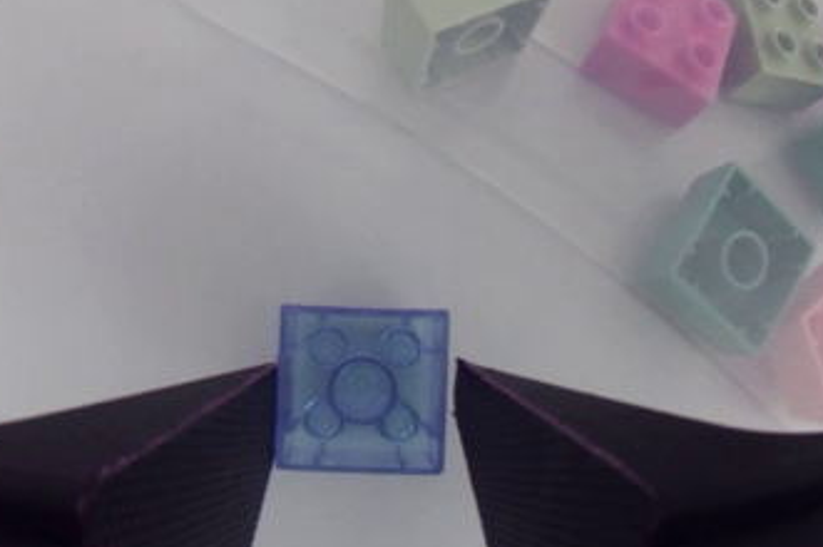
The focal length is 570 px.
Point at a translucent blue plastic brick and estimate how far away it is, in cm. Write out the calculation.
Location: (364, 356)
Opposite edges: (280, 387), (446, 393)
Size in pixels = √((446 - 280)² + (393 - 387)²) = 166 px
True size ≈ 3.4 cm
Depth = focal length × true size / size in pixels = 570 × 3.4 / 166 = 11.7 cm
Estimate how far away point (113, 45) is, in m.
0.14
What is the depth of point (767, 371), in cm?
12.3
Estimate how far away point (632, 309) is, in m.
0.13
